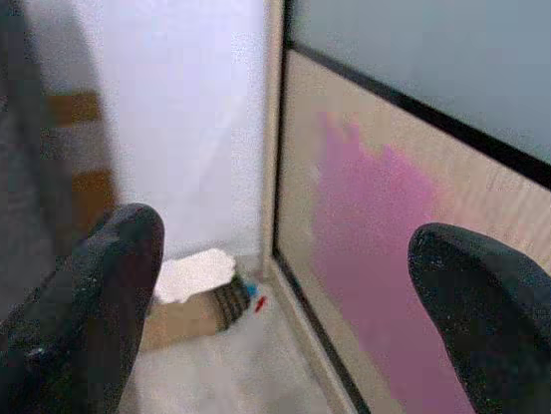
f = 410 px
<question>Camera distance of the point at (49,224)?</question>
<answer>It's about 58.3 cm away.</answer>
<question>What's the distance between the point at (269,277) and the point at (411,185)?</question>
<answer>Close to 75.4 cm.</answer>
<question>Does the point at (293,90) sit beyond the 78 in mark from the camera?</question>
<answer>no</answer>
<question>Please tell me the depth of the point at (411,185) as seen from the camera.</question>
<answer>Around 55.3 cm.</answer>
